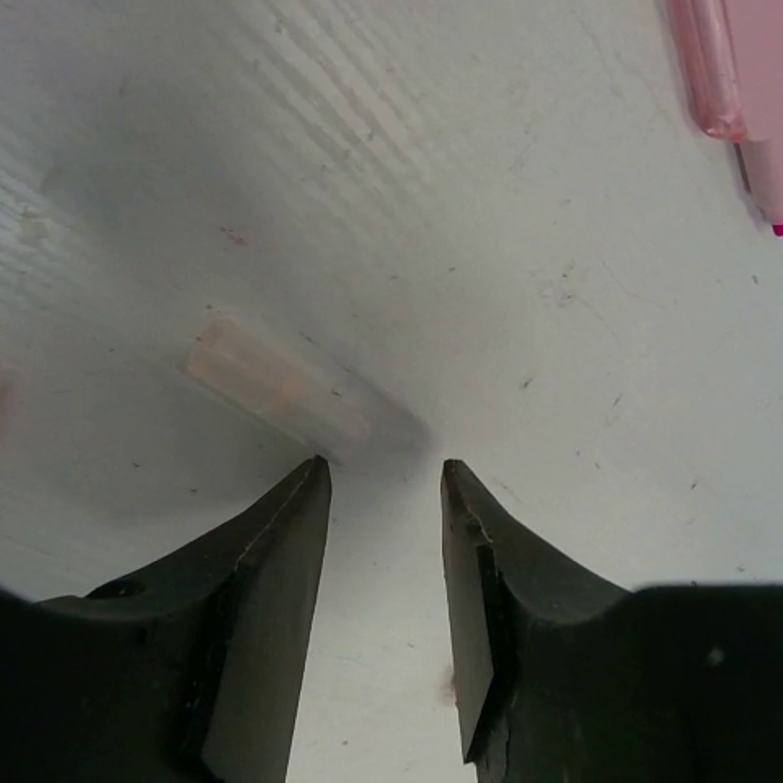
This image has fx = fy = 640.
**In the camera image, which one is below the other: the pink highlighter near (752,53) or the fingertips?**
the fingertips

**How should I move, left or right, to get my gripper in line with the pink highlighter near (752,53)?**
right

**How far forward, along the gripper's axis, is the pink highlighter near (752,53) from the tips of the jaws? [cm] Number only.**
5

